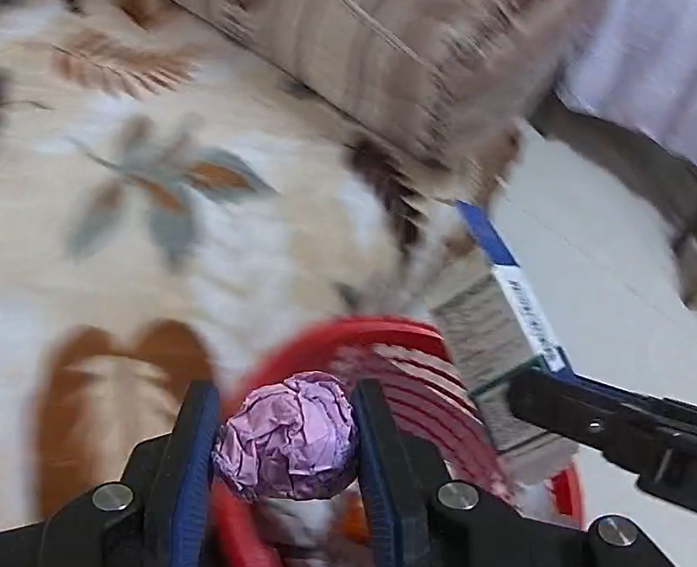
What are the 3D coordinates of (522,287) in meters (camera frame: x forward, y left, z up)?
(0.200, -0.068, -0.002)

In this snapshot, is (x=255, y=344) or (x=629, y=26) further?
(x=629, y=26)

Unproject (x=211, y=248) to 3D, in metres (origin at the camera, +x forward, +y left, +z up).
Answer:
(0.322, 0.085, 0.022)

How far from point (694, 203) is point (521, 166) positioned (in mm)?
996

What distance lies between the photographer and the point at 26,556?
0.064 m

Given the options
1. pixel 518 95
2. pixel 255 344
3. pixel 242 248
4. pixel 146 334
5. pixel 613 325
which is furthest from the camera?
pixel 613 325

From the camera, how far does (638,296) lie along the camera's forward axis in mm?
1288

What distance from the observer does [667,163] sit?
85.16 inches

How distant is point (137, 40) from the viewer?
48.7 centimetres

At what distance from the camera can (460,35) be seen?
0.363 m

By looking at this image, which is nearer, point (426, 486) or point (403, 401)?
point (426, 486)

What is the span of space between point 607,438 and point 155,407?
20.2 centimetres

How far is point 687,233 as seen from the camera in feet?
5.013

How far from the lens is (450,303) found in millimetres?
212

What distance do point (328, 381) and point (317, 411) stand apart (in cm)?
1.2

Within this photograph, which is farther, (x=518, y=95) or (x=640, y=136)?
(x=640, y=136)

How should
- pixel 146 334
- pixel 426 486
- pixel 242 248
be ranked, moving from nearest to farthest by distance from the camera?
pixel 426 486 → pixel 146 334 → pixel 242 248

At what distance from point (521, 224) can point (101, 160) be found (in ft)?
3.758

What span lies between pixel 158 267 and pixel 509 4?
0.310 m

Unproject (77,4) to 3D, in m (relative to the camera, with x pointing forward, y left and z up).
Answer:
(0.507, 0.313, 0.330)

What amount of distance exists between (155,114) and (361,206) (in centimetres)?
18.3

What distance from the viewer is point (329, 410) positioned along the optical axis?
10.7 cm

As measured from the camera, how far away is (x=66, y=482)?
20.4 centimetres
